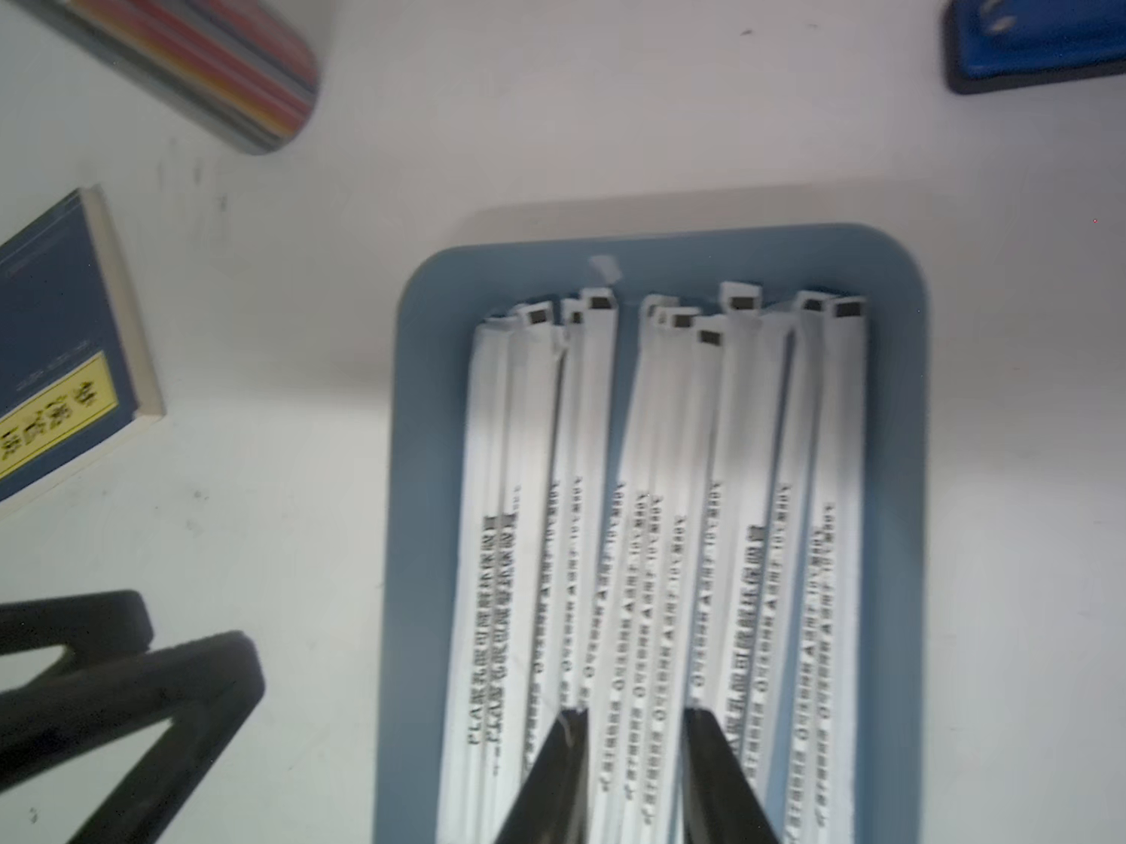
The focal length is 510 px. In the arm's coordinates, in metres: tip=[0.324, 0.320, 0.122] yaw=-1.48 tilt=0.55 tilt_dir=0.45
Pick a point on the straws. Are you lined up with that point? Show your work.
Straws: pixel (662, 547)
Going straight down, the gripper lands at: (676, 602)
Gap right in the image ≈ -0.005 m
Gap up in the image ≈ 0.020 m
Image right, in the arm's axes = (cos(yaw), sin(yaw)) = (cos(-1.48), sin(-1.48)) = (0.091, -0.996)
Image up, in the arm's axes = (-sin(yaw), cos(yaw)) = (0.996, 0.091)
Move = gap right * image right + gap up * image up = -0.005 * (0.091, -0.996) + 0.020 * (0.996, 0.091) = (0.019, 0.007) m
New position = tip + move = (0.324, 0.320) + (0.019, 0.007) = (0.343, 0.327) m
Distance to move = sqrt(0.019^2 + 0.007^2) = 0.02025 m
Lined up (within 0.02 m)? 0.02025 >= 0.02, so no
